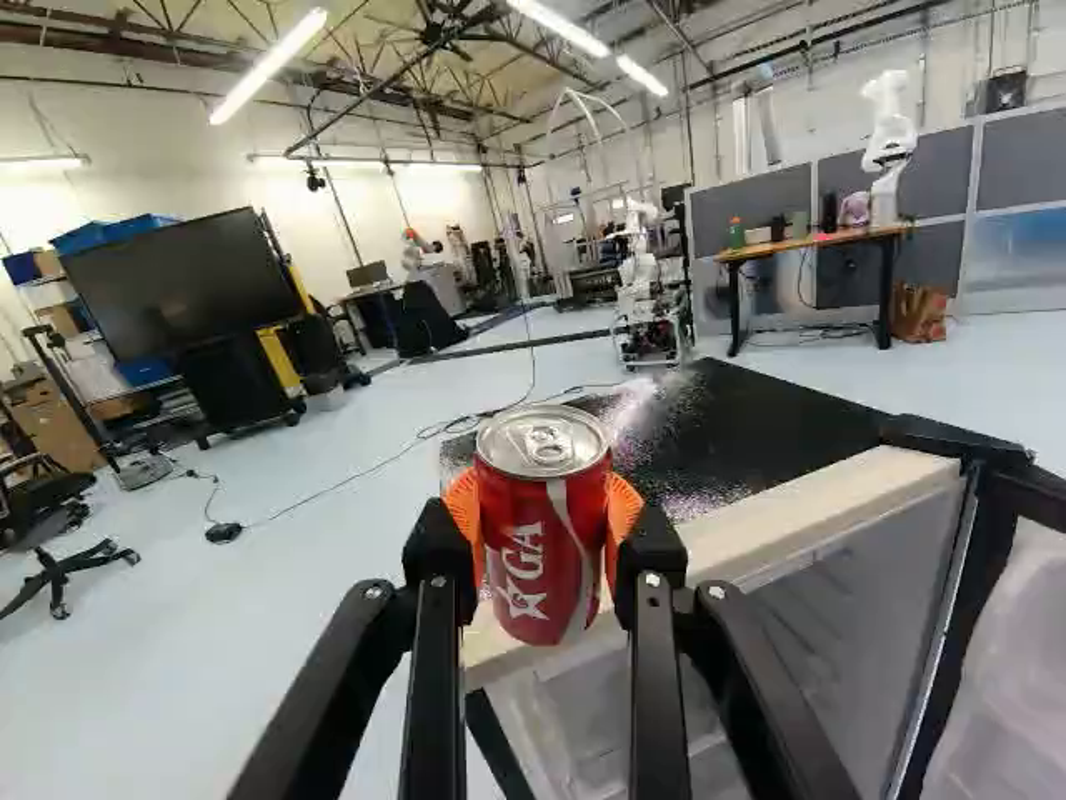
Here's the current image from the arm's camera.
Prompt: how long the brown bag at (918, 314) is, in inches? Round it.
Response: Approx. 14 in

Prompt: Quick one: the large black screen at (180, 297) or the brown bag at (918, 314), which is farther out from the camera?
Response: The large black screen

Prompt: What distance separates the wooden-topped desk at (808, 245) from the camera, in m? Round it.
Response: Approx. 2.43 m

